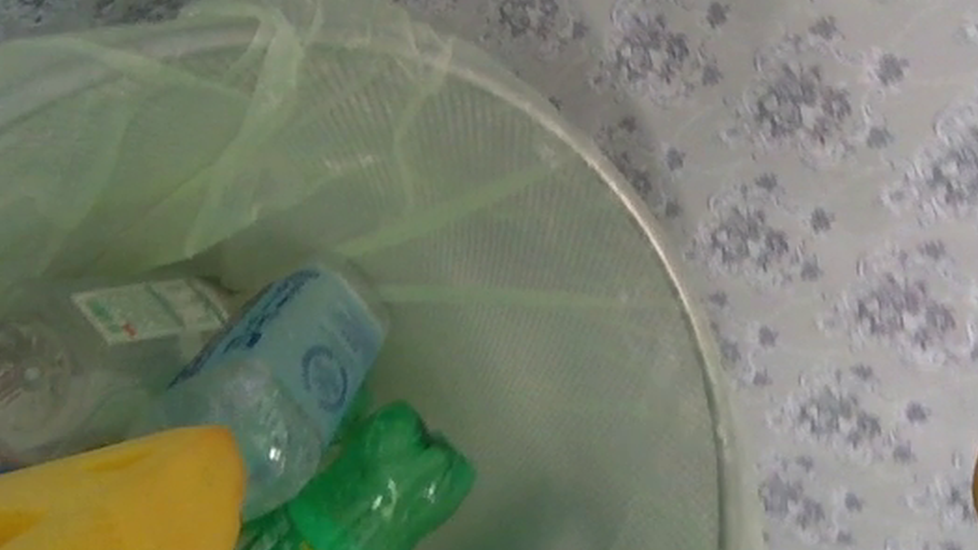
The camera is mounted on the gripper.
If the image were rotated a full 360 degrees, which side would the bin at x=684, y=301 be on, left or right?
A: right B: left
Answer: A
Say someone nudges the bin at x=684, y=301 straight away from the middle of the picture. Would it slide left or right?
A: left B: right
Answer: B
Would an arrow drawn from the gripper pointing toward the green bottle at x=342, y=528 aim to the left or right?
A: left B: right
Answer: A
